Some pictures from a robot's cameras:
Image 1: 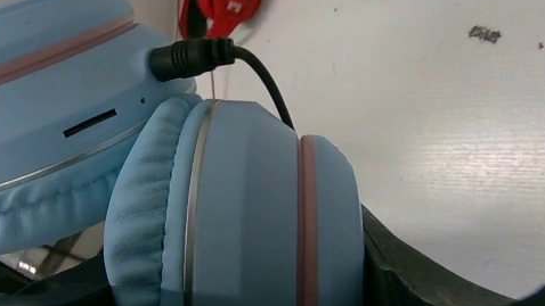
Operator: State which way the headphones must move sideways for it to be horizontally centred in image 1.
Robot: right
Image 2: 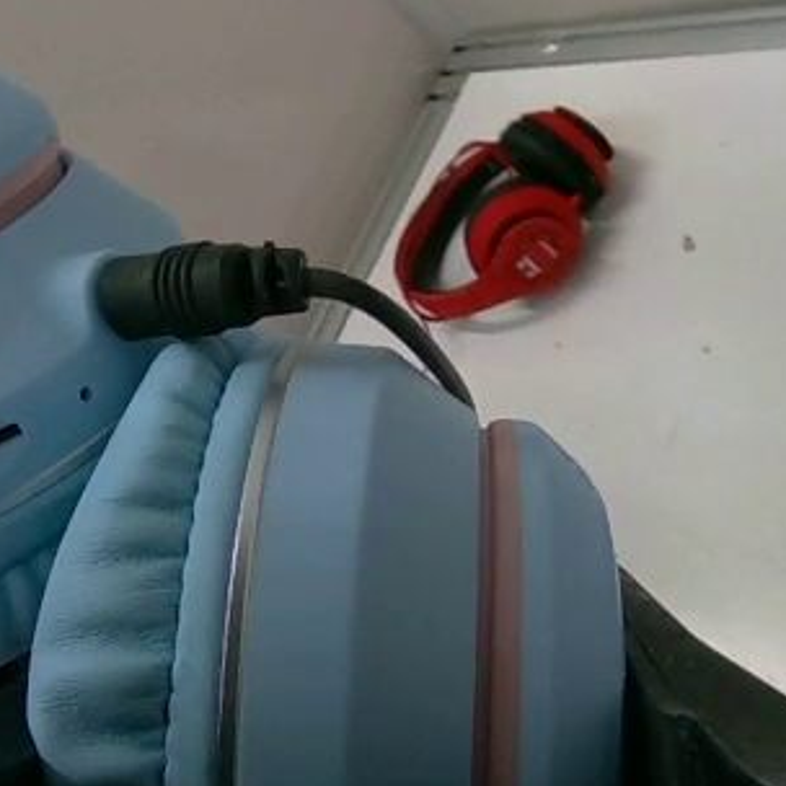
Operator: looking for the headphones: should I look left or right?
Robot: right
